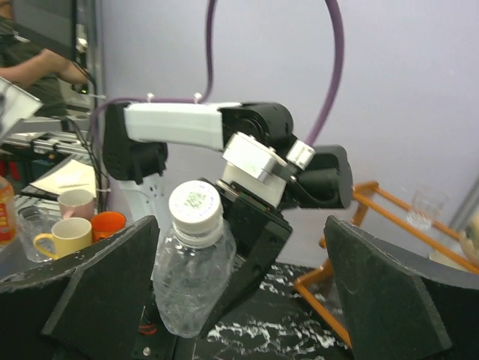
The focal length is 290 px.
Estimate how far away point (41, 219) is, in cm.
78.8
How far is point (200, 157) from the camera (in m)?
0.791
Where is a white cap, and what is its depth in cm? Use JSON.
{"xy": [195, 202], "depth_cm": 18.1}
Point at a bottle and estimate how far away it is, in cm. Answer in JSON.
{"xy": [7, 196], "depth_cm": 69.2}
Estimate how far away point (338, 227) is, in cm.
12.6
